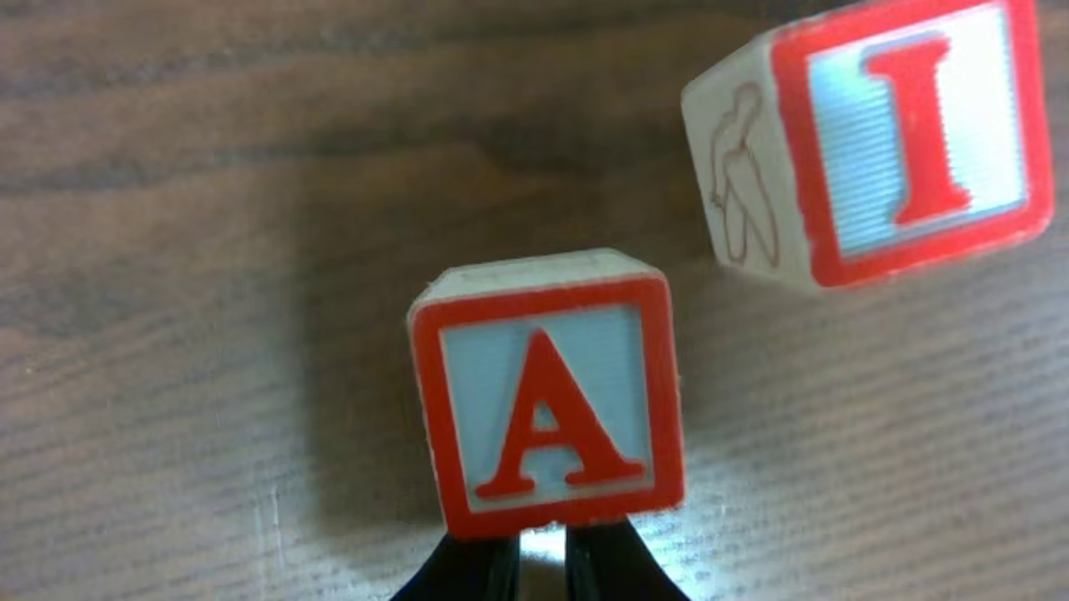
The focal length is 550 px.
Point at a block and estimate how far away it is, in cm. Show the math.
Location: (543, 348)
Edge pixels: (424, 410), (676, 373)
Size in pixels = √((676 - 424)² + (410 - 373)²) = 255 px
True size ≈ 2.9 cm
Distance = focal length × true size / size in pixels = 550 × 2.9 / 255 = 6.3 cm
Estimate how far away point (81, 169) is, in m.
0.084
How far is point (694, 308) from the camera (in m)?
0.093
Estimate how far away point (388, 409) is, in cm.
9.3
